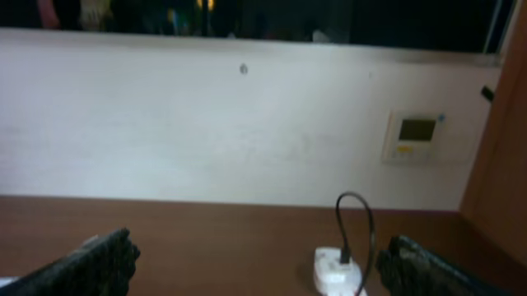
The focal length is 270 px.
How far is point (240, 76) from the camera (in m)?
0.59
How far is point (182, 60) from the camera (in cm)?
57.2
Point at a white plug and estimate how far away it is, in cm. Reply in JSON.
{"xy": [338, 276], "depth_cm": 40.1}
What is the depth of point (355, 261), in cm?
51.4
